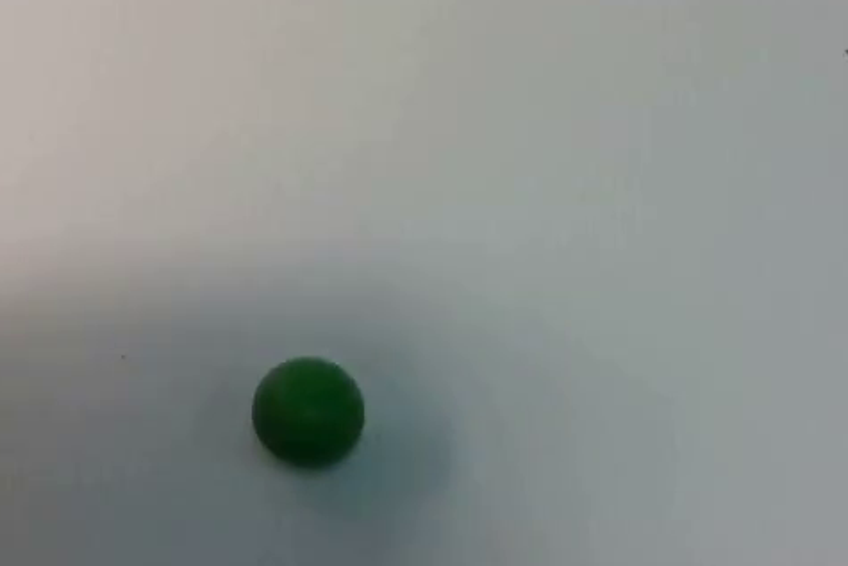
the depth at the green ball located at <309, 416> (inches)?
About 16.0 in.

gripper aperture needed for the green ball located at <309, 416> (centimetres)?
About 4.3 cm.

